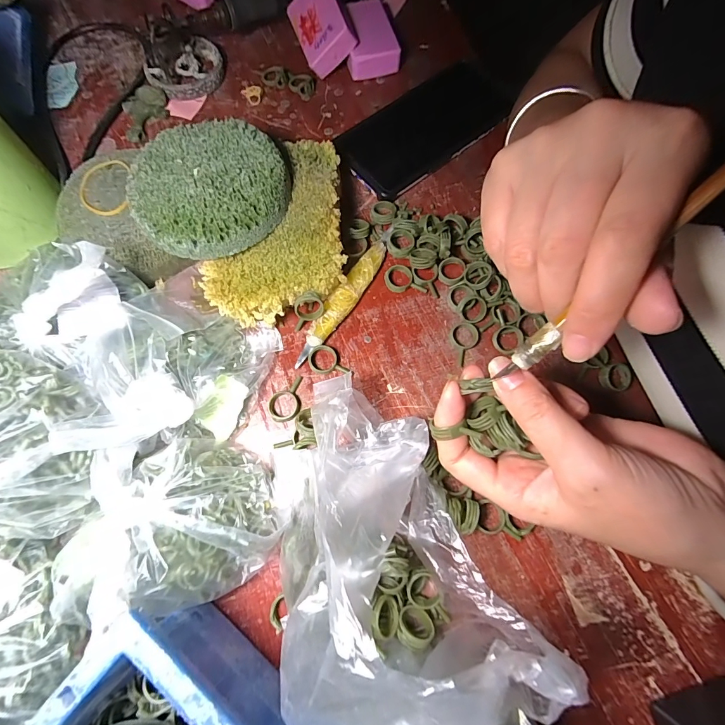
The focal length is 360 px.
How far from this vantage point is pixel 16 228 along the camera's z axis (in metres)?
0.259

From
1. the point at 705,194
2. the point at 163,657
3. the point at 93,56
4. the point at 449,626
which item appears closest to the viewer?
the point at 705,194

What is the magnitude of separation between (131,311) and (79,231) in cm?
7.6

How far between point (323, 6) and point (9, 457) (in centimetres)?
41.5

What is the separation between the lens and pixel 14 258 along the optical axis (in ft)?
0.899

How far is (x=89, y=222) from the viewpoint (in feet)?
0.827

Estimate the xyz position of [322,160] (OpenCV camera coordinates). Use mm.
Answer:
(-30, -154, 274)

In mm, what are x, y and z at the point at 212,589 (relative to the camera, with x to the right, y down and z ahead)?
(-84, 126, 200)

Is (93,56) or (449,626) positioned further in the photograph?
(93,56)

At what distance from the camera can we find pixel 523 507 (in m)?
0.180

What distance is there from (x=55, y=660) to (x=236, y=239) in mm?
244

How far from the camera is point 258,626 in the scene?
0.217 meters

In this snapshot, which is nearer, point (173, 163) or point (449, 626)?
point (449, 626)

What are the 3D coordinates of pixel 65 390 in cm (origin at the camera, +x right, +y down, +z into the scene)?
(-16.5, 1.6, 19.9)

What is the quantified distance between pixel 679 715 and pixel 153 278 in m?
0.419

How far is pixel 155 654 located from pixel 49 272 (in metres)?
0.220

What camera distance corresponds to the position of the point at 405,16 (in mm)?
370

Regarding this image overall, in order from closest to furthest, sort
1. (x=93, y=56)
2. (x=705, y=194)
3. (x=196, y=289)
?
(x=705, y=194) < (x=196, y=289) < (x=93, y=56)

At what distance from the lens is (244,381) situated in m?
0.244

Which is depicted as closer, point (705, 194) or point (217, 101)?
point (705, 194)

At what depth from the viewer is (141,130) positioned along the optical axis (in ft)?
1.032

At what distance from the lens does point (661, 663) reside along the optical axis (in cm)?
21.3

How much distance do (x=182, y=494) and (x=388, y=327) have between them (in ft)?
0.564
